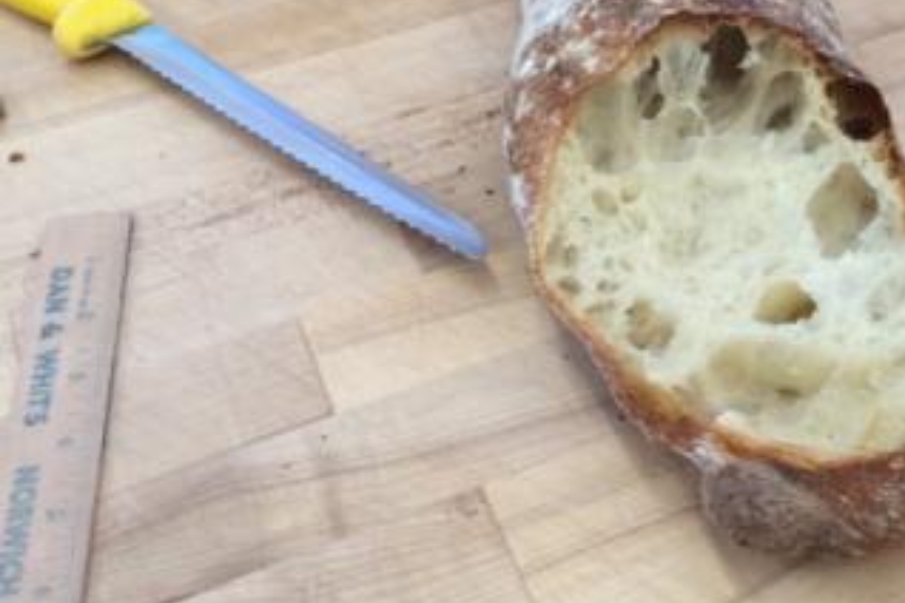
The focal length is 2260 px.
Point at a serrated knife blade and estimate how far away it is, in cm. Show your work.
Pixel: (297, 137)
Edge pixels: (126, 32), (482, 251)
Apparent span = √((482 − 126)² + (251 − 32)²) = 418 px
Physical span ≈ 12.4 cm
Depth = focal length × physical span ÷ apparent span = 2260 × 12.4 ÷ 418 = 67.0 cm
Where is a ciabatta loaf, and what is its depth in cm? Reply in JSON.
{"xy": [732, 200], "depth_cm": 62.2}
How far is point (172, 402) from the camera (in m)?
0.617
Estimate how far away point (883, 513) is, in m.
0.561
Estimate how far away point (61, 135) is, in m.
0.686
